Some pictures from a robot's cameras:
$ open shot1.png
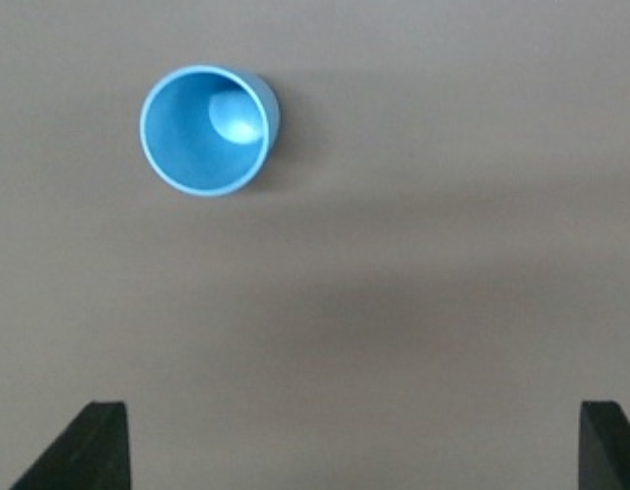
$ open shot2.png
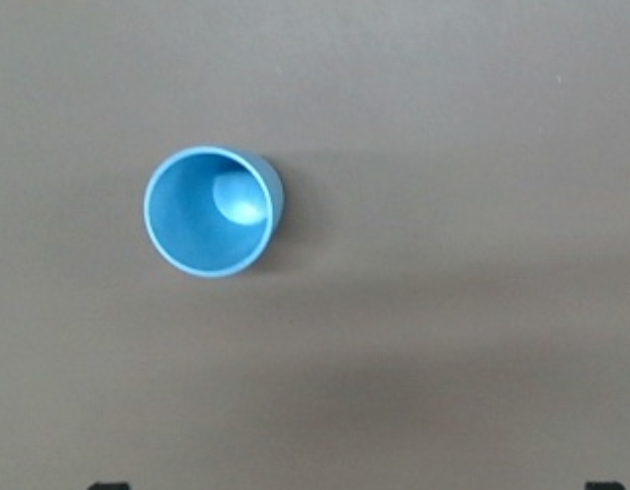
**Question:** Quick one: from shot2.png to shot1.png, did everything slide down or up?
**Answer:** Up.

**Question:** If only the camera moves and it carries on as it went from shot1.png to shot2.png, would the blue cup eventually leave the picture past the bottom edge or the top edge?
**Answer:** The bottom edge.

